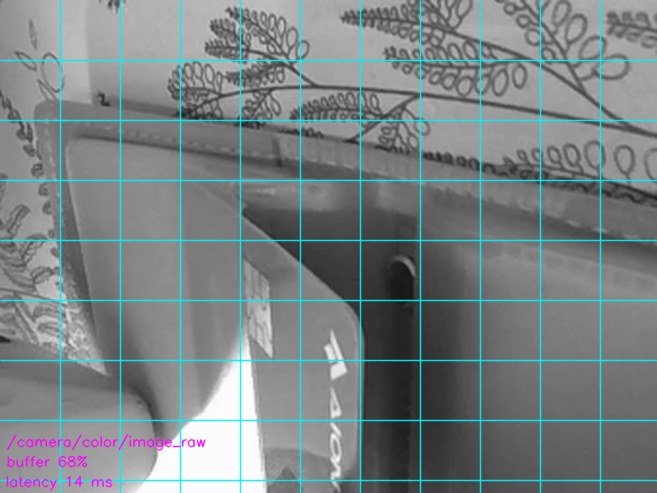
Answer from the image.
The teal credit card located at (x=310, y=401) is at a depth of 0.093 m.
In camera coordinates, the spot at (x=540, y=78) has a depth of 0.080 m.
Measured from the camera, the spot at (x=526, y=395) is 0.087 m away.
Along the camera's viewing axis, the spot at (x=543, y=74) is 0.080 m out.
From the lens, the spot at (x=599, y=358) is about 0.080 m away.
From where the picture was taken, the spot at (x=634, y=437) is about 0.079 m away.
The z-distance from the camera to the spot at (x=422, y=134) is 0.093 m.
